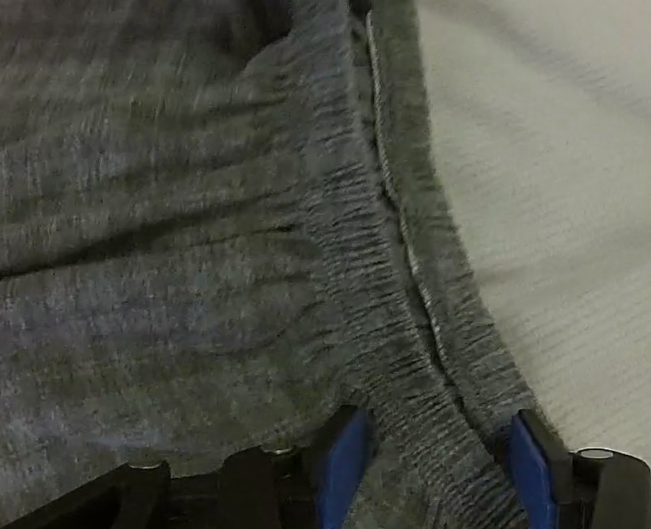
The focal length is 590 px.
The actual distance between point (x=76, y=166) and point (x=584, y=472) is close to 14 centimeters.
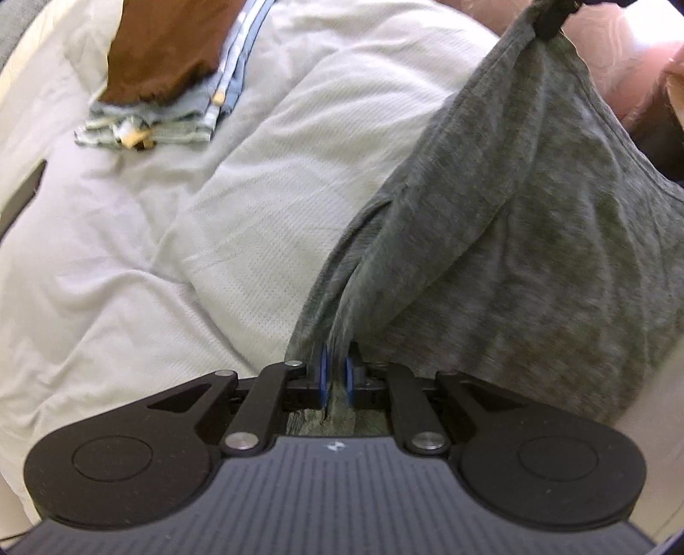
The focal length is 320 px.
The actual distance between point (x=463, y=24) and point (x=208, y=356) is close to 36 centimeters.
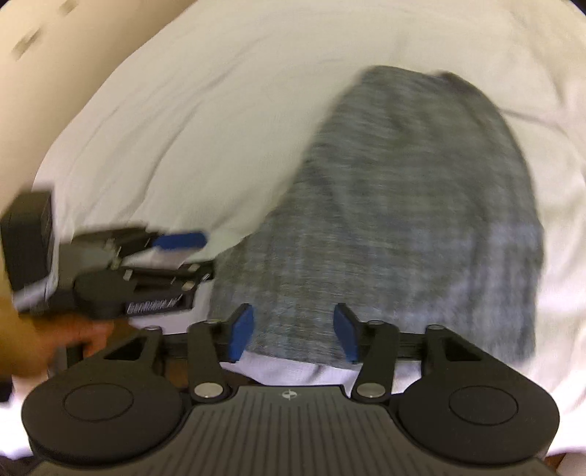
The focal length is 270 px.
The actual distance between point (x=511, y=289) and point (x=332, y=38) is close to 45 centimeters.
